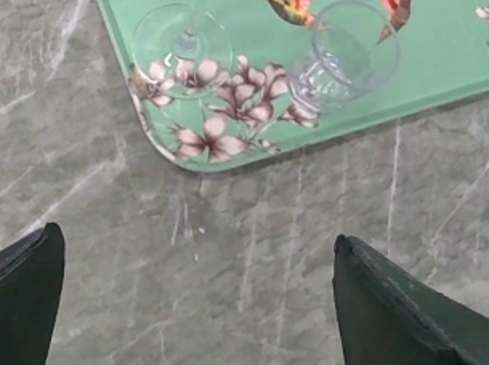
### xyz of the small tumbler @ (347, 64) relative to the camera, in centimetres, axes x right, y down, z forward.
(9.7, -8.3, 48.7)

